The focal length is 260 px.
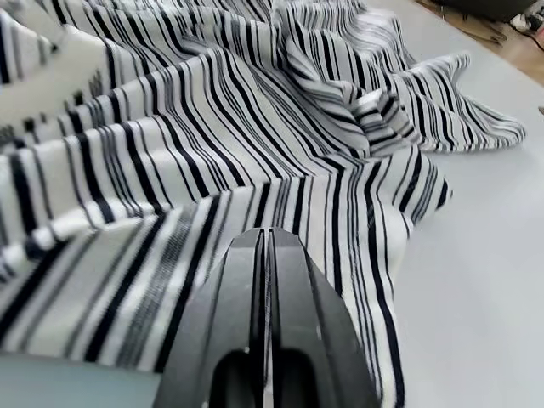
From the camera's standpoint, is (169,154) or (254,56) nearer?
(169,154)

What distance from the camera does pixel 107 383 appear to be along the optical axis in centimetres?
8.9

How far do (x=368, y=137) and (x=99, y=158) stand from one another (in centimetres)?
16.7

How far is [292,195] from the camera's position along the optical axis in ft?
0.472

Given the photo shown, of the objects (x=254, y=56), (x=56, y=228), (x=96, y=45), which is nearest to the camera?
(x=56, y=228)

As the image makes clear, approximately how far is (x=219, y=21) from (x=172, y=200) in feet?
0.547

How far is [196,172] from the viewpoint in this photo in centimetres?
16.0

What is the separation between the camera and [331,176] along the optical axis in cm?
15.7

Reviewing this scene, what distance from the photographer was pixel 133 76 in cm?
15.3

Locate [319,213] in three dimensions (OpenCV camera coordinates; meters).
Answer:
(0.027, -0.003, 0.142)

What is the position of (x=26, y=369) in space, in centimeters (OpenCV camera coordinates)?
(-8.3, 5.1, 8.5)

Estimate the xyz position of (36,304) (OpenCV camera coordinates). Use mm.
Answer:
(-88, 32, 96)

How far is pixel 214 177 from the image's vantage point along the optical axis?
13.6cm

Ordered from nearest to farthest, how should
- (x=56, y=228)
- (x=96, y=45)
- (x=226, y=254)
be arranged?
(x=226, y=254), (x=56, y=228), (x=96, y=45)

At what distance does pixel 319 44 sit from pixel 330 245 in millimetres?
182

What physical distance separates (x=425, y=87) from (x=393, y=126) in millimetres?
90

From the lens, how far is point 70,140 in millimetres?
117

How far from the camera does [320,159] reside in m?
0.168

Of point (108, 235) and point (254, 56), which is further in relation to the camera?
point (254, 56)

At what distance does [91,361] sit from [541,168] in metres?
0.362

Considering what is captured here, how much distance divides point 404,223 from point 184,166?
129mm

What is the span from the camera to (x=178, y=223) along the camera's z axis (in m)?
0.118

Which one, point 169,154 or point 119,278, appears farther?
point 169,154
